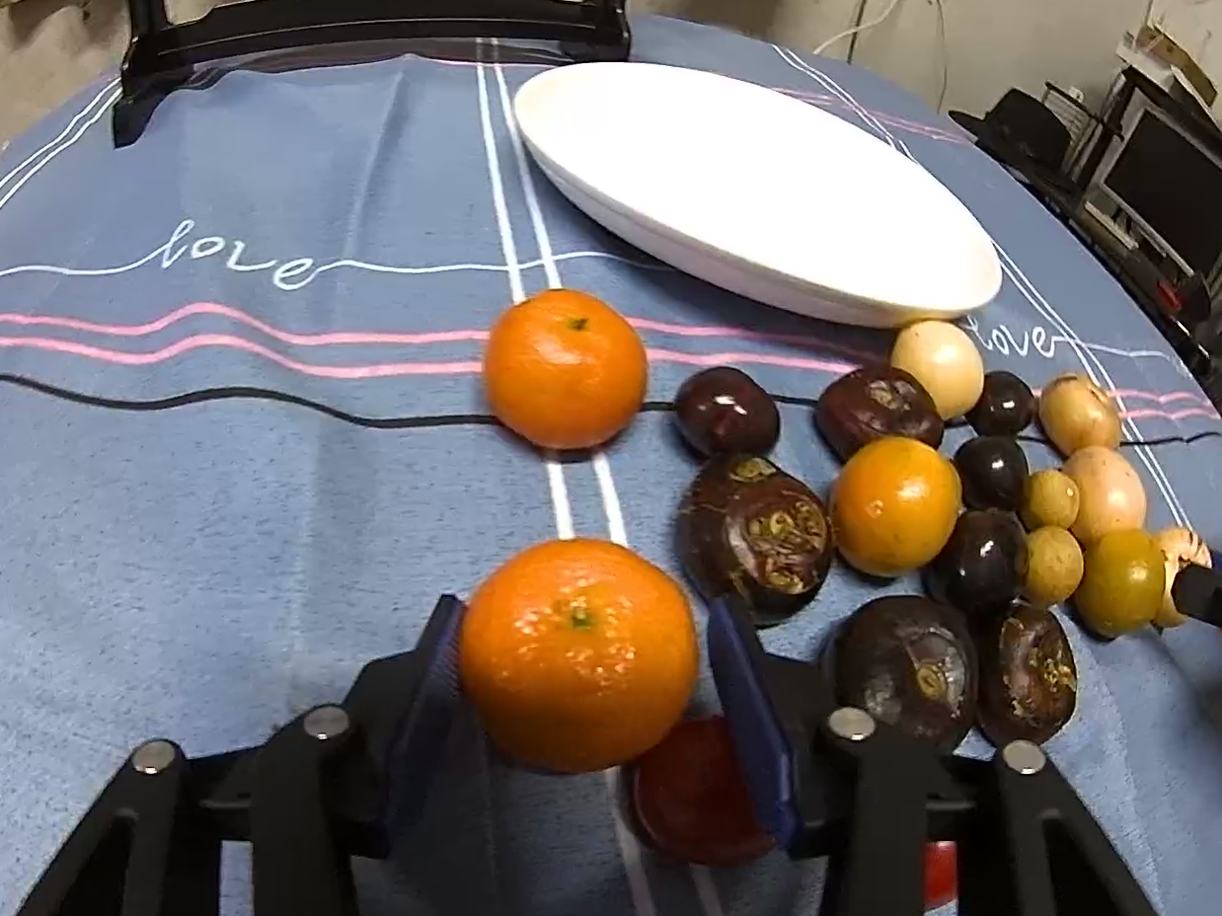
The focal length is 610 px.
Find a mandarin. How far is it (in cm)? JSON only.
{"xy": [577, 639], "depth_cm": 9.6}
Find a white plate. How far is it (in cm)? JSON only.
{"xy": [731, 180], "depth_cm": 28.8}
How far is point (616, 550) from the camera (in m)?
0.111
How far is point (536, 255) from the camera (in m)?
0.218
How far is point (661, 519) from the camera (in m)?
0.157
